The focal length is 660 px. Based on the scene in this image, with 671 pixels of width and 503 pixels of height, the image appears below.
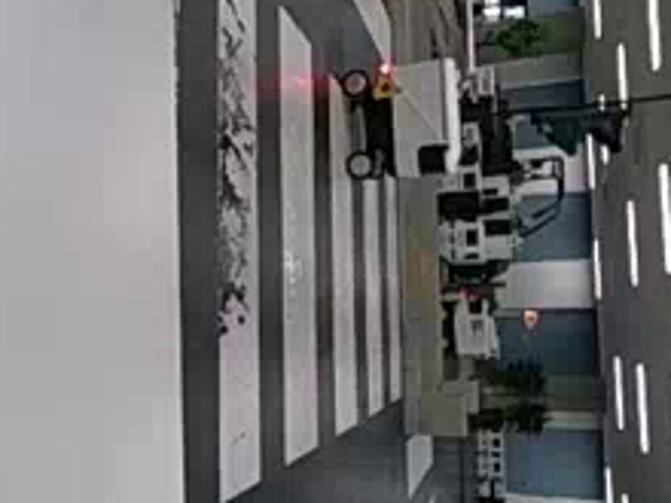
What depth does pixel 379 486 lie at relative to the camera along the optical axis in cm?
516.7

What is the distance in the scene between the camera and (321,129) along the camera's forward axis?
13.067ft

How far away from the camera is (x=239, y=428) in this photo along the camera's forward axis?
2.56 meters

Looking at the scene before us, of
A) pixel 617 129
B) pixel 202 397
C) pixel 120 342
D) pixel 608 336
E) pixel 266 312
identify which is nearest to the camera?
pixel 120 342

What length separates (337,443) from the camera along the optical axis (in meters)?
4.01

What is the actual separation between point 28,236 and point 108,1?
0.20 metres

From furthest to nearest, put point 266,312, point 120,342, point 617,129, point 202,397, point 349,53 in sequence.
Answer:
point 617,129, point 349,53, point 266,312, point 202,397, point 120,342

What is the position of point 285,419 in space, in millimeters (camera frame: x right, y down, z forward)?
(-247, 792, 3110)

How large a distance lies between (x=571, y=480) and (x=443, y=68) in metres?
10.92

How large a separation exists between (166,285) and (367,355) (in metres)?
4.42

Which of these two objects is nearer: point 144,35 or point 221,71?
point 144,35

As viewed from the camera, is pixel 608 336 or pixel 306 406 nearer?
pixel 306 406

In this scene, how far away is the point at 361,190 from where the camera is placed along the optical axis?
4988 millimetres

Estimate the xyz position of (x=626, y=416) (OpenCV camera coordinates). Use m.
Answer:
(4.457, 2.591, 11.139)

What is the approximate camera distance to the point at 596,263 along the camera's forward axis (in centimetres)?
1316.6

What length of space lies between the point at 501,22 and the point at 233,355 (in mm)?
11652

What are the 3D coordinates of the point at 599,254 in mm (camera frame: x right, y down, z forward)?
(4748, 71, 13166)

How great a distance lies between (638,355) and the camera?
10.13 metres

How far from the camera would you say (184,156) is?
7.290 feet

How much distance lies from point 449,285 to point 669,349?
2.74 meters

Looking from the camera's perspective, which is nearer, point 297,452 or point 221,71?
point 221,71

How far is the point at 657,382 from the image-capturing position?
8973 millimetres

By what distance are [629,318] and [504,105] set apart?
12.753ft
